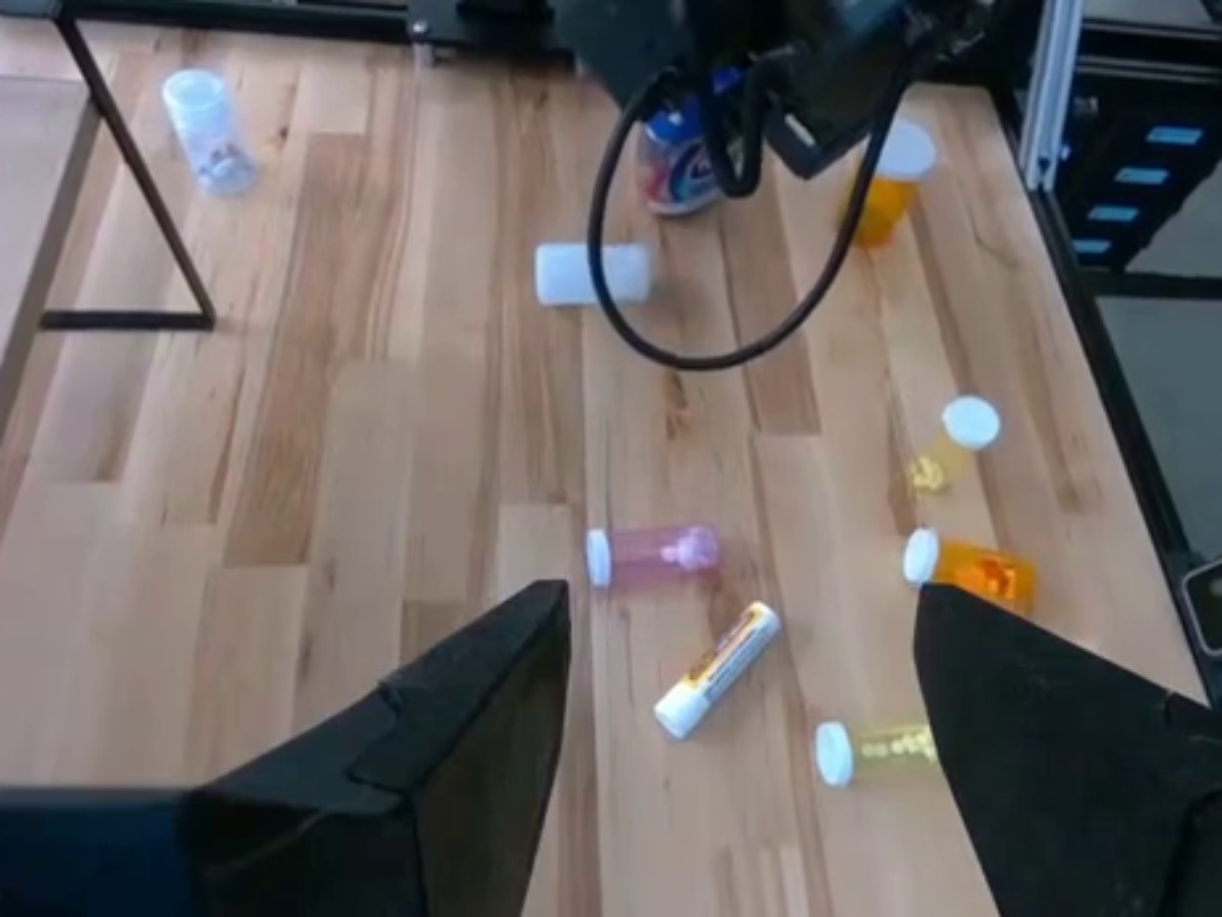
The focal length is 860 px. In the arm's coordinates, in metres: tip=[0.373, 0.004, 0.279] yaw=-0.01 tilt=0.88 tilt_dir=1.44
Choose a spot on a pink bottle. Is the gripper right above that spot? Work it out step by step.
Pink bottle: at (643, 557)
Where the gripper would land: (616, 863)
Error right in the image: about 0.009 m
Error up in the image: about 0.138 m
Image right, in the arm's axes = (cos(yaw), sin(yaw)) = (cos(-0.01), sin(-0.01)) = (1.000, -0.010)
Image up, in the arm's axes = (-sin(yaw), cos(yaw)) = (0.010, 1.000)
Move = error right * image right + error up * image up = 0.009 * (1.000, -0.010) + 0.138 * (0.010, 1.000) = (0.010, 0.138) m
New position = tip + move = (0.373, 0.004) + (0.010, 0.138) = (0.383, 0.142) m
Distance to move = sqrt(0.010^2 + 0.138^2) = 0.138 m
Lined up (within 0.02 m)? 0.138 >= 0.02, so no
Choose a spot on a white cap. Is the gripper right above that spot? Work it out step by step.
White cap: at (830, 749)
Where the gripper would land: (616, 863)
Error right in the image: about 0.094 m
Error up in the image: about 0.047 m
Image right, in the arm's axes = (cos(yaw), sin(yaw)) = (cos(-0.01), sin(-0.01)) = (1.000, -0.010)
Image up, in the arm's axes = (-sin(yaw), cos(yaw)) = (0.010, 1.000)
Move = error right * image right + error up * image up = 0.094 * (1.000, -0.010) + 0.047 * (0.010, 1.000) = (0.094, 0.046) m
New position = tip + move = (0.373, 0.004) + (0.094, 0.046) = (0.467, 0.050) m
Distance to move = sqrt(0.094^2 + 0.046^2) = 0.105 m
Lined up (within 0.02 m)? 0.105 >= 0.02, so no
